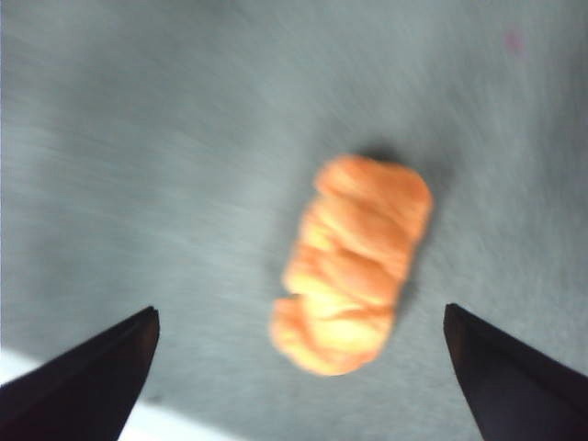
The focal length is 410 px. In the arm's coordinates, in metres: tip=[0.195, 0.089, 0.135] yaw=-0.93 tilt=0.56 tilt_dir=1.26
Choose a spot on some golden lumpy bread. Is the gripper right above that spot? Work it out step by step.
Golden lumpy bread: at (364, 224)
Going straight down, the gripper lands at: (358, 293)
Gap right in the picture ≈ 0.003 m
Gap up in the picture ≈ 0.033 m
Picture right, in the arm's axes = (cos(yaw), sin(yaw)) = (cos(-0.93), sin(-0.93)) = (0.598, -0.802)
Picture up, in the arm's axes = (-sin(yaw), cos(yaw)) = (0.802, 0.598)
Move = gap right × picture right + gap up × picture up = 0.003 × (0.598, -0.802) + 0.033 × (0.802, 0.598) = (0.028, 0.017) m
Goal = tip + move = (0.195, 0.089) + (0.028, 0.017) = (0.223, 0.106) m
Distance to move = √(0.028² + 0.017²) = 0.033 m
Lined up (within 0.02 m)? 0.033 ≥ 0.02, so no
